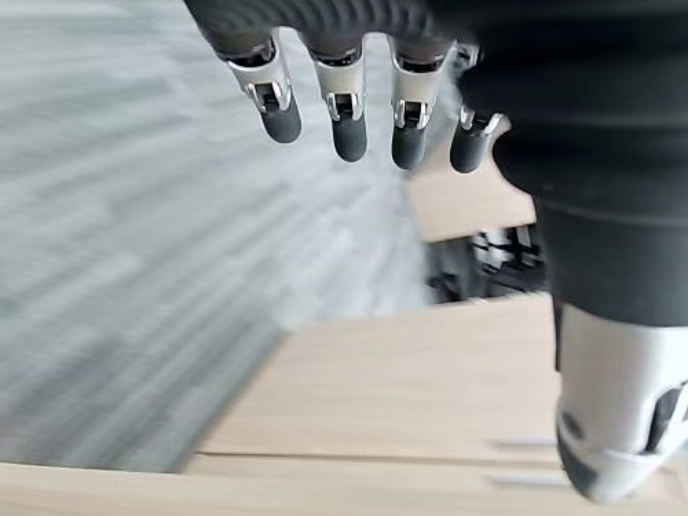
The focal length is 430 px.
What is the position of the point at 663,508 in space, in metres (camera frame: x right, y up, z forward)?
(0.119, -0.093, 0.151)

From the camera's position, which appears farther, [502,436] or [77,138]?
[77,138]

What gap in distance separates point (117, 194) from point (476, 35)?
36.00 inches

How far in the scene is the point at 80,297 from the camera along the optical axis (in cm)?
75.4

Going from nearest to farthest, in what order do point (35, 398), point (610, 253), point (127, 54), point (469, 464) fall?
point (610, 253) → point (469, 464) → point (35, 398) → point (127, 54)

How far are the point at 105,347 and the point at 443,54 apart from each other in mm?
801

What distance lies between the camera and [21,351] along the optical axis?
667 mm

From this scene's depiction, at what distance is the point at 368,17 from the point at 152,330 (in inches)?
34.65

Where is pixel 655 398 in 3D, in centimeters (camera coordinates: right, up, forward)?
(5.1, -2.3, 6.7)

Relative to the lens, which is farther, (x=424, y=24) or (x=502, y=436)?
(x=502, y=436)

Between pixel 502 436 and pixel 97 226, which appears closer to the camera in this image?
pixel 502 436

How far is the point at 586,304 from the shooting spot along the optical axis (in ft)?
0.220

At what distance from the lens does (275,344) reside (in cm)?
116.6

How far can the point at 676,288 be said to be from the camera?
5.7cm

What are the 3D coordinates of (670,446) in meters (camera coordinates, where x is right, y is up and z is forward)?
(0.059, -0.034, 0.073)

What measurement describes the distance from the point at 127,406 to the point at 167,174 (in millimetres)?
474

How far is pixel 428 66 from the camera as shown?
141 millimetres

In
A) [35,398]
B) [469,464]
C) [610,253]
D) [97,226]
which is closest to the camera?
[610,253]

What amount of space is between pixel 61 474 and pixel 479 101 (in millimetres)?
268

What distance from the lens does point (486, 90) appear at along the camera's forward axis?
0.062 m

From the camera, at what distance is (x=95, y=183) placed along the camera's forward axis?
824mm

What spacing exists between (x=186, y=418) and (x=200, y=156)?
23.11 inches

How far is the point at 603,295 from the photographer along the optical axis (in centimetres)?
6.4
